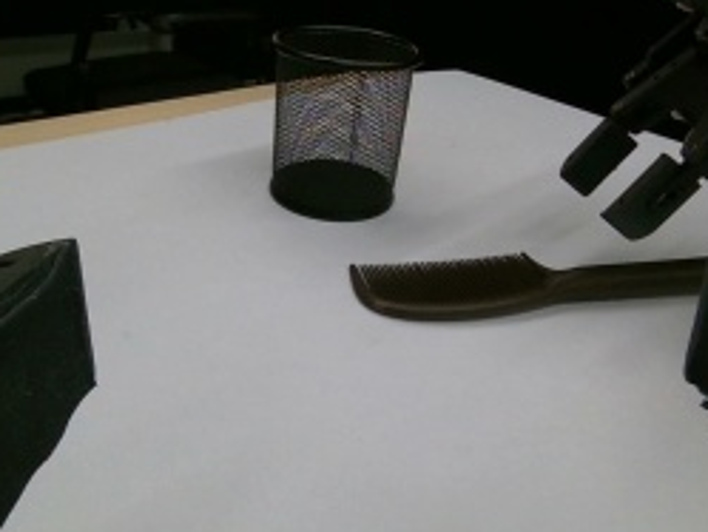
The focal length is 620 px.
Q: Does the camera see pixel [479, 436] at a greater distance than the comb seen at [459, 288]? (yes/no)
A: no
Q: Would you say pixel [4, 371] lies more than 0.2 metres from where the camera is? (yes/no)
A: no
Q: Please report the distance between the lens and the cup seen at [342, 120].
A: 0.350 metres
Q: So how far away from us is pixel [203, 493] in this picture?
A: 0.208 metres
Q: please estimate depth for pixel [123, 433]
A: 0.226 metres
Q: distance from camera to pixel [430, 78]?
A: 0.705 metres
Q: what depth is pixel [331, 180] at
A: 0.371 metres
